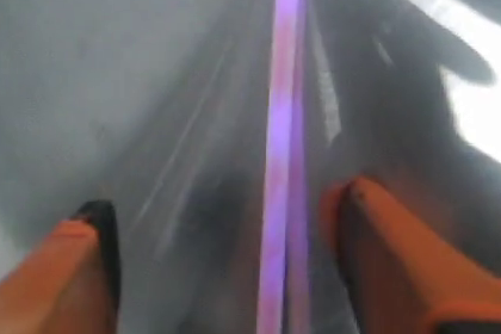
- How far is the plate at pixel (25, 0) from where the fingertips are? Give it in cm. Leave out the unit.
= 9.1
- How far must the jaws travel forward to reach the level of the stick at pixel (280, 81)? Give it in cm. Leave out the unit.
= 3.0
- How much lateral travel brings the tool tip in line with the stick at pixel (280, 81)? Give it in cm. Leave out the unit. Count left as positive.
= -1.4
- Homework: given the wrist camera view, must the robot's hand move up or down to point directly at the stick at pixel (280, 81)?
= up
